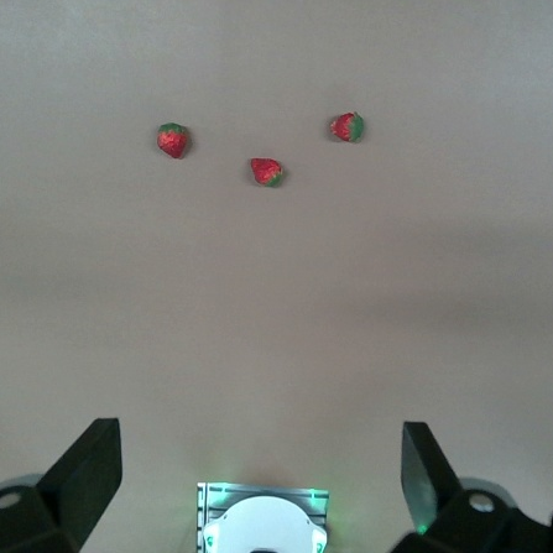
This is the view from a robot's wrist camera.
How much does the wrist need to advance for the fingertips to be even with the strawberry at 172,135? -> 15.1 in
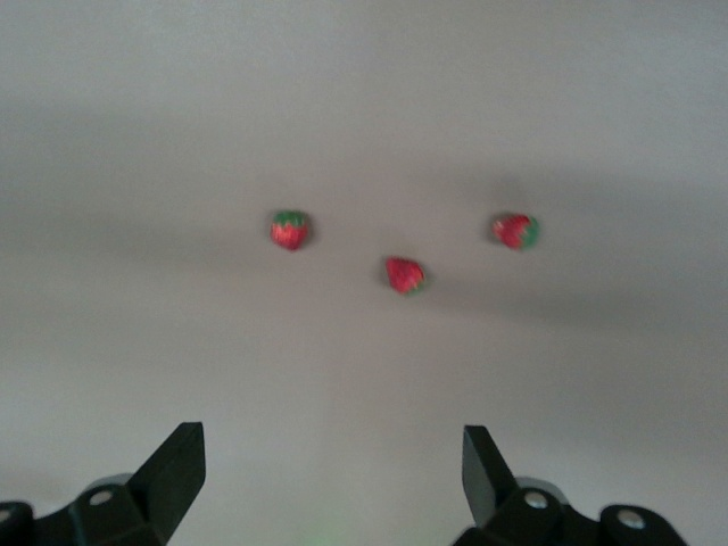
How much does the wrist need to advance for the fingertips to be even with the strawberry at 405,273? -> 9.1 in
